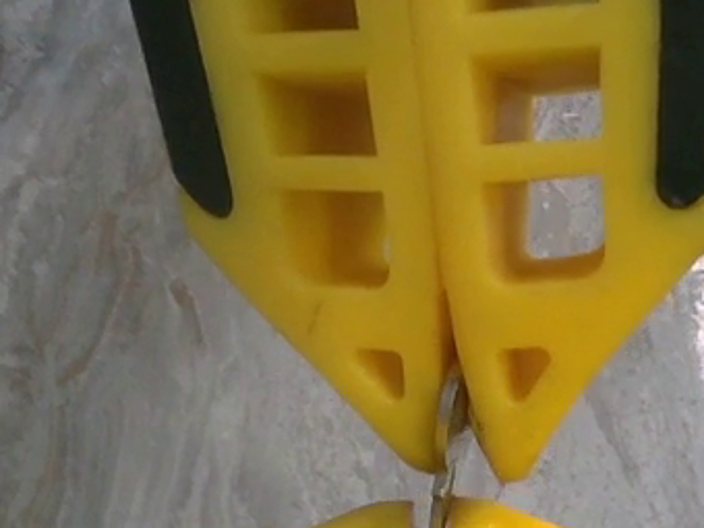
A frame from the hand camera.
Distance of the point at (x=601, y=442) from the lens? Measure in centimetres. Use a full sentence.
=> From the viewpoint of this photo, the point at (x=601, y=442) is 25.6 cm away.
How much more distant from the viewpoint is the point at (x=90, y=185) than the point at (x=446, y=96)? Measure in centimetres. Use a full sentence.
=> How much farther the point at (x=90, y=185) is than the point at (x=446, y=96) from the camera: 23.1 cm.
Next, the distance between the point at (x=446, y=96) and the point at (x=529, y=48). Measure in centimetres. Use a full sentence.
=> Measured in 3D, the distance from the point at (x=446, y=96) to the point at (x=529, y=48) is 0.8 cm.
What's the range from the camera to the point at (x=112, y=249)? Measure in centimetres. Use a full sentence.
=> Measured from the camera, the point at (x=112, y=249) is 29.1 cm away.
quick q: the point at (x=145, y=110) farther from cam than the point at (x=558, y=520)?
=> Yes
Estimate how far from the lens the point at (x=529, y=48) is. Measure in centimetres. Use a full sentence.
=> Along the camera's viewing axis, the point at (x=529, y=48) is 6.3 cm out.
